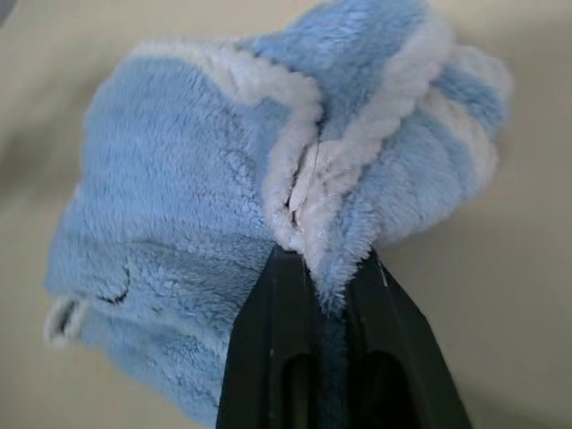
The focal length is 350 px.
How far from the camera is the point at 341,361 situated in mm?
67

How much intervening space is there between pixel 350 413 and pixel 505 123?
0.238 ft

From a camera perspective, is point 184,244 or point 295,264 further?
point 184,244

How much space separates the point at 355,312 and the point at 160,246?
0.202 feet

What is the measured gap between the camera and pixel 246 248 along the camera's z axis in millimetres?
93

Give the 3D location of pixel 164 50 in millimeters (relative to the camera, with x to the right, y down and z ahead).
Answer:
(-38, -52, 112)

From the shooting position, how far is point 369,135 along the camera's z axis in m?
0.08

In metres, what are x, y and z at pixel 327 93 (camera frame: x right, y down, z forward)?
(0.012, -0.031, 0.091)

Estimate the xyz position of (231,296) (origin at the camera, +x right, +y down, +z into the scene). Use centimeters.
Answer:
(-1.3, 2.0, 8.7)

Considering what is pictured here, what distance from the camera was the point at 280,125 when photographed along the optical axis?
0.300 ft

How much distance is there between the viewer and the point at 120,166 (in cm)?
11.2

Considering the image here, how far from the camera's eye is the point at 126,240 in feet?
0.35

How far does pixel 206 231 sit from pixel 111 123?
0.05 meters

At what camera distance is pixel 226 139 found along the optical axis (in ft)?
0.33

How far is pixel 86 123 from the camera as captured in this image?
12.0 cm

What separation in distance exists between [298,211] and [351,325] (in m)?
0.03

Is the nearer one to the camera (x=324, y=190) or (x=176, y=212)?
(x=324, y=190)

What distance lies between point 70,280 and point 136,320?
0.03m

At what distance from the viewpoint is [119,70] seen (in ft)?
0.39

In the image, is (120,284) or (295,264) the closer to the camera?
(295,264)
